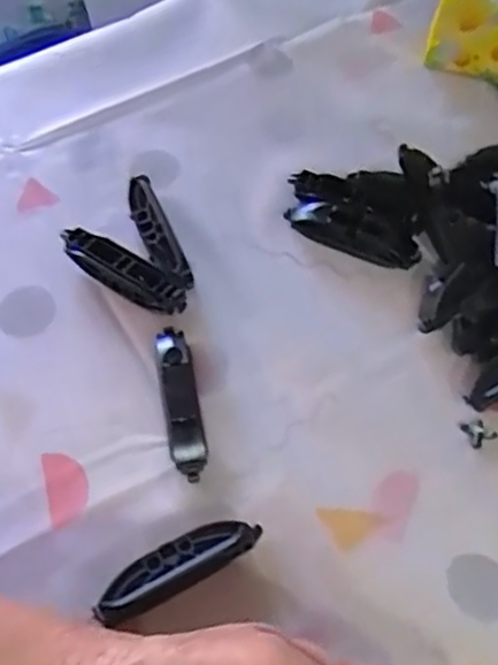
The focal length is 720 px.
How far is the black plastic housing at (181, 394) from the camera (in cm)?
36.9
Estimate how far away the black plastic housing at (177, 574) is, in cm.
33.0
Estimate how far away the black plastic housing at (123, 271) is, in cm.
40.7
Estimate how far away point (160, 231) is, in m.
0.41
